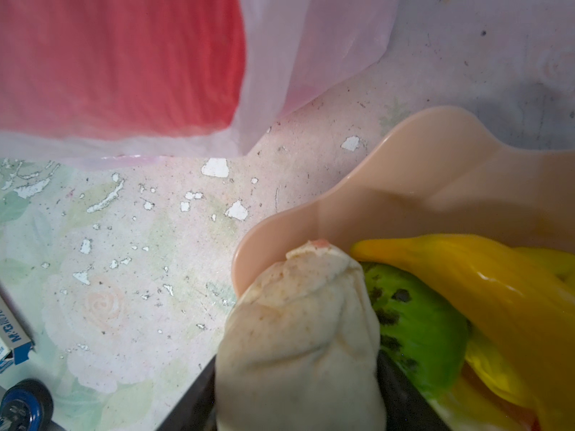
What's the straight distance from the cream fruit at pixel <300, 328> over to the green fruit at pixel <420, 328>? [cm] No need to be exact. Leave out the unit.
Answer: 6
I want to know how far the banana at pixel <487, 291> is from the camera. [cm] No need to be exact. Leave out the unit.
Answer: 8
How distant is the spot at pixel <367, 342> from the banana at pixel <487, 291>? [cm] No need to be exact. Leave out the unit.
Answer: 5
Depth of the green fruit at pixel <420, 328> from the viewer? [cm] No need to be exact. Leave out the unit.
Answer: 10
Looking from the camera, how much further away is the spot at pixel <139, 365> than the spot at pixel <367, 342>? [cm] No need to be exact. Leave out the unit.
Answer: 12
Is the cream fruit at pixel <300, 328> more than 10 cm from where the picture was taken? True or false?
Answer: false
